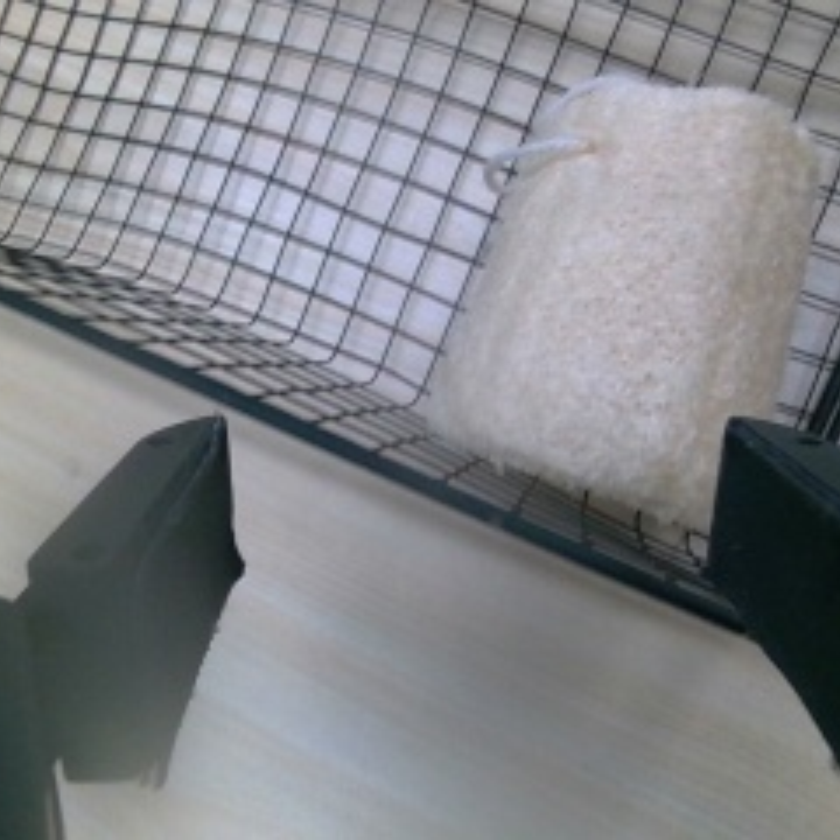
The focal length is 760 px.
narrower than 1 inch, the loofah seen at (645, 299)? Write 1 for yes and 0 for no. It may not be in the frame, in which case answer 'N/A'.
0

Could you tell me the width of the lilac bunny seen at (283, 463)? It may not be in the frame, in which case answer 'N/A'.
N/A

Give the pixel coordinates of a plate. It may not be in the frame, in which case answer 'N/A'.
N/A

